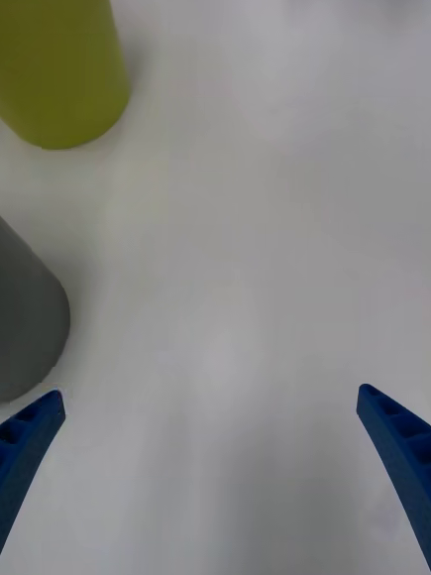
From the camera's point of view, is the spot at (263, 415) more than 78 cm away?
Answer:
No
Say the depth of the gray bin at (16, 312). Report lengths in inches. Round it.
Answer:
Approximately 11 in
